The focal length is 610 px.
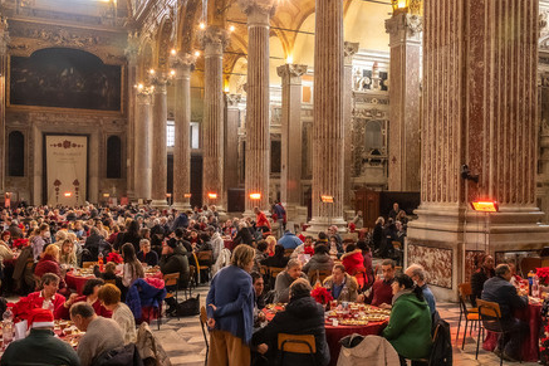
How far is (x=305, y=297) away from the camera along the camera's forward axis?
4818 mm

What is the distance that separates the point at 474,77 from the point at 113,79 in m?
30.1

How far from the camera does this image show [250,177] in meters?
18.6

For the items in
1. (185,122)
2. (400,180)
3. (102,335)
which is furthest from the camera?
(185,122)

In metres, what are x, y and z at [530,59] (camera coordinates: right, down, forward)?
(3.66, -1.76, 8.68)

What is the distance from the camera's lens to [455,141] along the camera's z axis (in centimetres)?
884

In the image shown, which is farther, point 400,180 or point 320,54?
point 400,180

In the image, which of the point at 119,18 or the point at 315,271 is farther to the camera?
the point at 119,18

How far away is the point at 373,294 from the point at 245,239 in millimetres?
5507

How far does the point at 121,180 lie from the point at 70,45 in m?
8.11

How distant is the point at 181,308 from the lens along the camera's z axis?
28.9ft

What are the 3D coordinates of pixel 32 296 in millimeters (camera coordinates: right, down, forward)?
(-2205, 1028, 5520)

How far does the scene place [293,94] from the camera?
26241 mm

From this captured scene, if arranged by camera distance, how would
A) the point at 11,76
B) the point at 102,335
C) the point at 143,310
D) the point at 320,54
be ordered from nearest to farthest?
the point at 102,335
the point at 143,310
the point at 320,54
the point at 11,76

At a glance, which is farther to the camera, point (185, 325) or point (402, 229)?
point (402, 229)

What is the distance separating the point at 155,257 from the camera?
975cm

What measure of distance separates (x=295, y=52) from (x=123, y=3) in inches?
524

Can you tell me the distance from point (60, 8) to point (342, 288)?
107 ft

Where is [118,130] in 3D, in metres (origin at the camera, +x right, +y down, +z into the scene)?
(-9.17, -3.10, 35.81)

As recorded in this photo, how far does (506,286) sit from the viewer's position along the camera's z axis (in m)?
6.09

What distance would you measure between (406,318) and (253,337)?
1.29 meters

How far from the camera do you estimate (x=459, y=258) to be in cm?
847

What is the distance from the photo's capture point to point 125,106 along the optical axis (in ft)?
118
